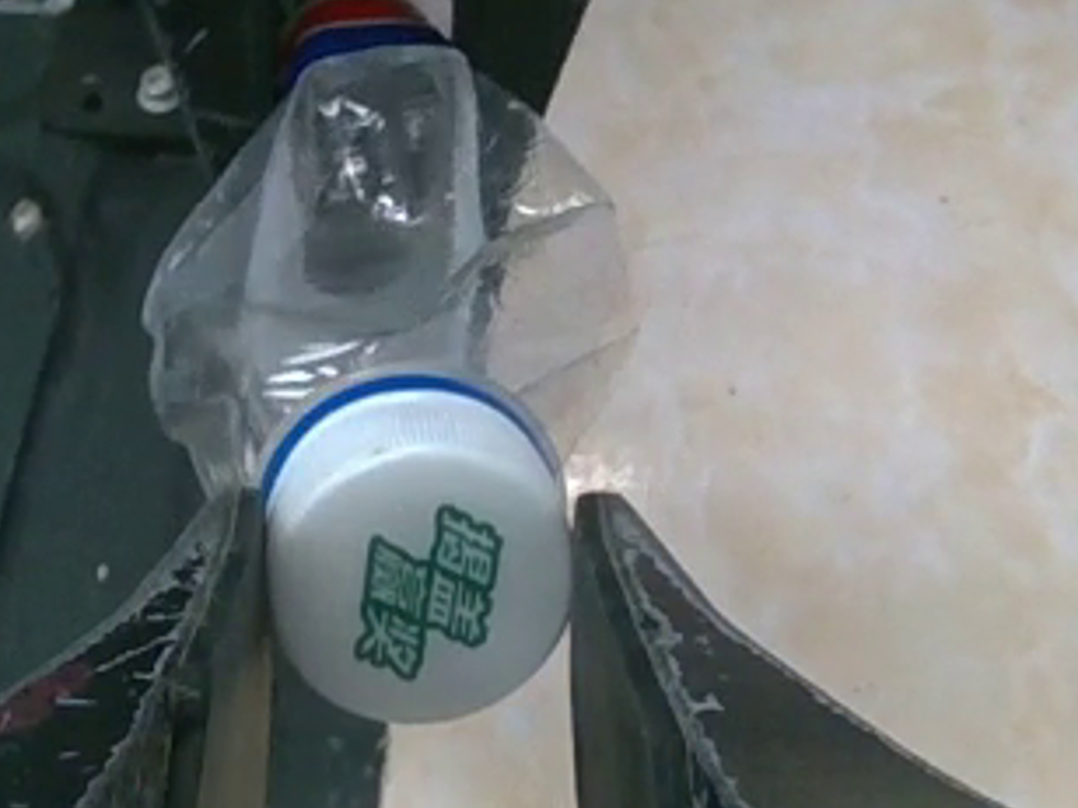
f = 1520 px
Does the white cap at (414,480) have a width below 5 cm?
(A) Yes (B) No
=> (A) Yes
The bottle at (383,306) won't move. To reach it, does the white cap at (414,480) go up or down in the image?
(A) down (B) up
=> (B) up
